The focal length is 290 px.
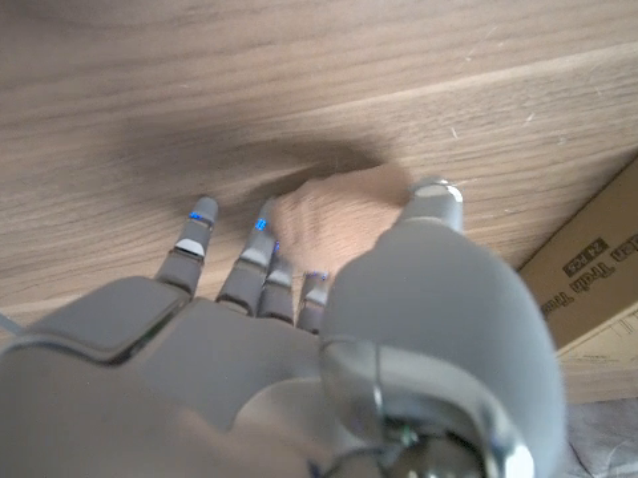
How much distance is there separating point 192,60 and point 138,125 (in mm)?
36

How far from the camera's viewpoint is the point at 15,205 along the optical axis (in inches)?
5.49

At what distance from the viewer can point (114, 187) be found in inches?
5.51

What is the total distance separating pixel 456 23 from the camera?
117 mm

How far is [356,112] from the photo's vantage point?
5.22 inches

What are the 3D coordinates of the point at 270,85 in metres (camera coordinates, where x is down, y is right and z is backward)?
(-0.058, -0.020, -0.122)

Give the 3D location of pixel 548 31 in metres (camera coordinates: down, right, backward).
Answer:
(-0.073, 0.087, -0.123)

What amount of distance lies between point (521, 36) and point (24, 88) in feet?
0.639

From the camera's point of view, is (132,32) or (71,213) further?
(71,213)

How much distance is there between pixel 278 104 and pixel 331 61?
26mm

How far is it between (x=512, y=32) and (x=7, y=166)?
222 millimetres

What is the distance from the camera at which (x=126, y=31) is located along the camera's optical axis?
0.104 metres

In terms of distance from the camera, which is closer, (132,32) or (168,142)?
(132,32)

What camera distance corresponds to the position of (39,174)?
0.131 metres

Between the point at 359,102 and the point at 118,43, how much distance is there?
9.5 cm

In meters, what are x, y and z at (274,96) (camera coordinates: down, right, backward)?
(-0.055, -0.019, -0.124)

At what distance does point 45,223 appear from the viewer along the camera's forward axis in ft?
0.486

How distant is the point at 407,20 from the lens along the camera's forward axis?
0.375 ft

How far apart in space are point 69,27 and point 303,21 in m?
0.083

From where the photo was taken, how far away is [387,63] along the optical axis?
0.401 feet
